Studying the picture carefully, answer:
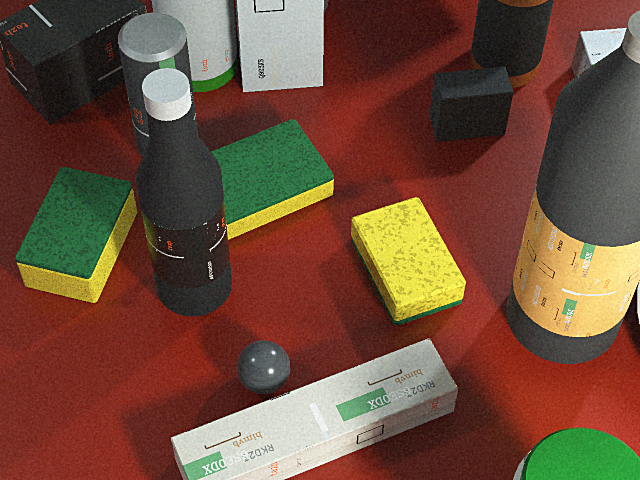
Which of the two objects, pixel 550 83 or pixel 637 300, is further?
pixel 550 83

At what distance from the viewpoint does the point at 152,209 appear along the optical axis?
839 mm

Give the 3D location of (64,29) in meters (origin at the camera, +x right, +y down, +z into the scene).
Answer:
(-0.215, -0.177, 1.020)

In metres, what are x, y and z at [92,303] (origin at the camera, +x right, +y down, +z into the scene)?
(-0.178, 0.050, 0.949)

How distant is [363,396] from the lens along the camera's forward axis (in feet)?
2.828

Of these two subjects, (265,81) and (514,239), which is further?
(265,81)

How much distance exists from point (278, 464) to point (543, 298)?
0.729 feet

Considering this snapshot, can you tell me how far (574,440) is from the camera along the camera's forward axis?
2.371ft

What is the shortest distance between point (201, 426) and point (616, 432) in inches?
11.93

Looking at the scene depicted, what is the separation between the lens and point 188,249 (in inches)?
34.21

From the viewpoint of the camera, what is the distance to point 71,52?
1.014 meters

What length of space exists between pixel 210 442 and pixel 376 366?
0.132 m

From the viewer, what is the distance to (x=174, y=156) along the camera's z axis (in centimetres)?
80.5

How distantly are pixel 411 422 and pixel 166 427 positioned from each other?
0.588ft

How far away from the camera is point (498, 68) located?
1.022 m

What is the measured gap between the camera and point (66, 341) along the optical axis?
92.9 centimetres

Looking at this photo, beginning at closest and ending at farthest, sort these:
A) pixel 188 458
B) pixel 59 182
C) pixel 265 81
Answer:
1. pixel 188 458
2. pixel 59 182
3. pixel 265 81

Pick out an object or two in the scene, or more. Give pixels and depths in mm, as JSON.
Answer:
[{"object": "ball", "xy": [263, 367], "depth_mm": 874}]
